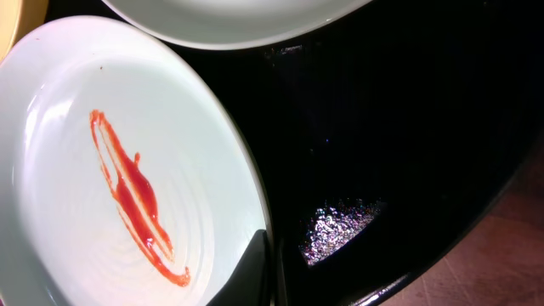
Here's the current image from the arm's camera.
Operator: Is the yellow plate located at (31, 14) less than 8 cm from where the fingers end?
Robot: no
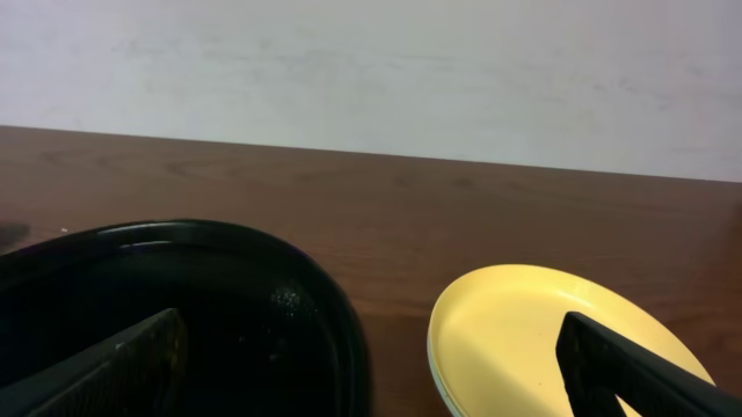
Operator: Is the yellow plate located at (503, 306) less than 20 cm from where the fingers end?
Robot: no
